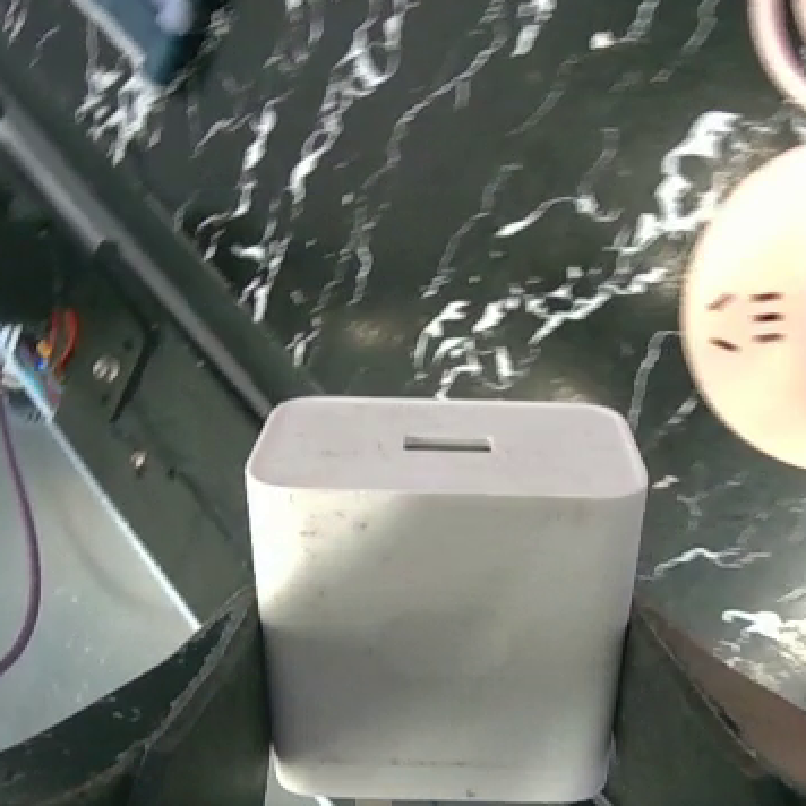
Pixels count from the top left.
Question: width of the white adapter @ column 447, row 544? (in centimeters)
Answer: 5.1 cm

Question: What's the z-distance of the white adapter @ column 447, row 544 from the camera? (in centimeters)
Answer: 11.5 cm

